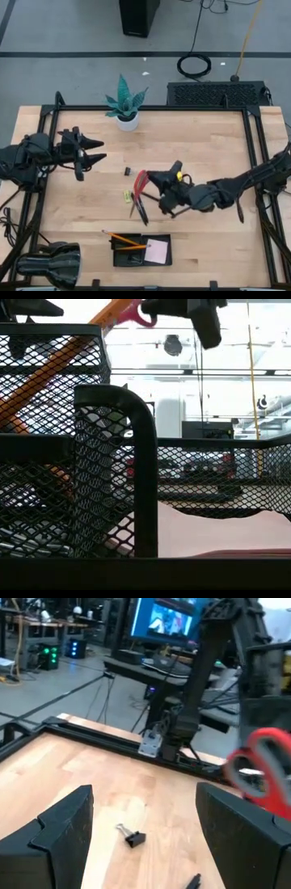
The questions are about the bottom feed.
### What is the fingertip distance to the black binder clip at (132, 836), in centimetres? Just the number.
36.7

